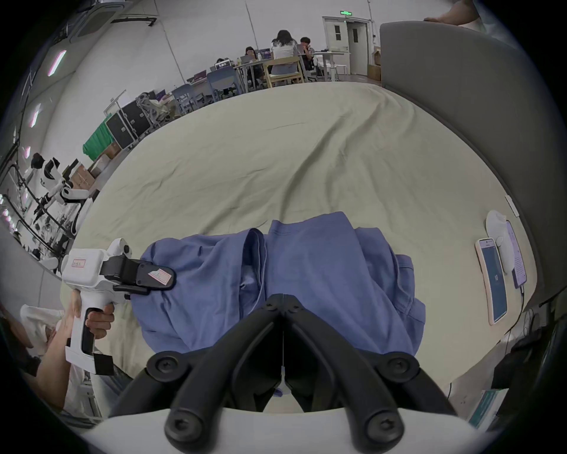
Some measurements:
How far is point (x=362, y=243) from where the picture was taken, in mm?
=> 196 millimeters.
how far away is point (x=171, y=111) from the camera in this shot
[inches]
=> I'd estimate 106.2 inches.
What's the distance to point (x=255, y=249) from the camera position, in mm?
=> It's roughly 214 millimeters from the lens.
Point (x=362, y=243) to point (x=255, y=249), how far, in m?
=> I get 0.138 meters.
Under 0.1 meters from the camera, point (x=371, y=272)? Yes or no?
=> No.
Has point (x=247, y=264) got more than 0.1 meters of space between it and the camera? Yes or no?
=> Yes.
